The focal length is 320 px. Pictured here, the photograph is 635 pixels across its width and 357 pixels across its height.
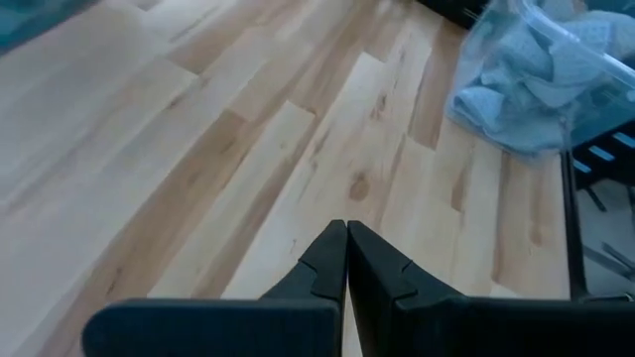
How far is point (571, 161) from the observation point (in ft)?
1.48

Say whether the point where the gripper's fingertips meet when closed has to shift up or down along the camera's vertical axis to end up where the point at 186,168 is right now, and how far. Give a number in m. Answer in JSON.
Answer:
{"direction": "up", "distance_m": 0.031}

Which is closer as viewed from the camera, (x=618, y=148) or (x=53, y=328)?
(x=53, y=328)

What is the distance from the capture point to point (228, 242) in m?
0.26

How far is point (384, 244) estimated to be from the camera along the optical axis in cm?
8.3

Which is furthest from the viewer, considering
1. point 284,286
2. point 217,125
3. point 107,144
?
point 217,125

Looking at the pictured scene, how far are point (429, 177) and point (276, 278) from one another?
202 mm

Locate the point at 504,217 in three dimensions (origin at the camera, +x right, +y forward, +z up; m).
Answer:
(0.209, 0.361, -0.041)

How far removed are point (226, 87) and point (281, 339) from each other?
1.074 ft

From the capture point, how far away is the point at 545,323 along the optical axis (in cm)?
3.5

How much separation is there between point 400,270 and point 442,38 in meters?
0.53

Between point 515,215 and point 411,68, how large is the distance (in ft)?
0.76

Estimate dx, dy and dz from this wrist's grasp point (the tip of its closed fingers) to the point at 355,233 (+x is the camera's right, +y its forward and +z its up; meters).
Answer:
(0.000, -0.018, 0.004)

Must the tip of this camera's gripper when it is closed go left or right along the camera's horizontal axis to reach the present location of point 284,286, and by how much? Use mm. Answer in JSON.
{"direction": "left", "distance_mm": 17}

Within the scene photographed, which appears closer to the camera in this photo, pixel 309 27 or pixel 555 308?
pixel 555 308

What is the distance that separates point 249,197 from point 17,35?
0.807ft

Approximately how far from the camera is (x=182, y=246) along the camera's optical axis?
243 mm

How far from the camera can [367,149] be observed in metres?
0.35

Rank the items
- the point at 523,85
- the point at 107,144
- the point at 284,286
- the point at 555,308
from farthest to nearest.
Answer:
the point at 523,85
the point at 107,144
the point at 284,286
the point at 555,308

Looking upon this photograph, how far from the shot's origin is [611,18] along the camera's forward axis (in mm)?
354

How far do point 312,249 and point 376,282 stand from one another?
0.77 inches

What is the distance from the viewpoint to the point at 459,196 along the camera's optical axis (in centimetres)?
35.5

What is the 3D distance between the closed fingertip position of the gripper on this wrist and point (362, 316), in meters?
0.03

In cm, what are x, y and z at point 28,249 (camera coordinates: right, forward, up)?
(-19.5, 21.2, -4.5)

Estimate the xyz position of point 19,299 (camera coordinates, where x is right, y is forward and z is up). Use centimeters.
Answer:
(-18.7, 19.9, -7.4)

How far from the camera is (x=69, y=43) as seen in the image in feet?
0.97

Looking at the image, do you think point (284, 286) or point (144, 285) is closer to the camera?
point (284, 286)
